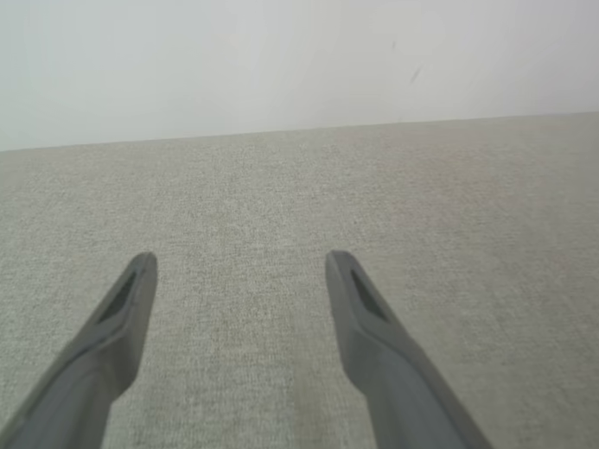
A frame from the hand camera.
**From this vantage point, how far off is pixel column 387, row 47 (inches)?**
It's roughly 21.8 inches from the lens.

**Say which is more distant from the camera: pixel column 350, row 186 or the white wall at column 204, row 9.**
Probably the white wall at column 204, row 9.

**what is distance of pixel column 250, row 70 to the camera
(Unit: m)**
Maybe 0.536 metres.

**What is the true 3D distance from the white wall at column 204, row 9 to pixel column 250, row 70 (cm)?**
Close to 8.8 centimetres.

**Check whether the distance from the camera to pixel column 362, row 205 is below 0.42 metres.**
Yes.

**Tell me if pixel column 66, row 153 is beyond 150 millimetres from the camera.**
Yes.

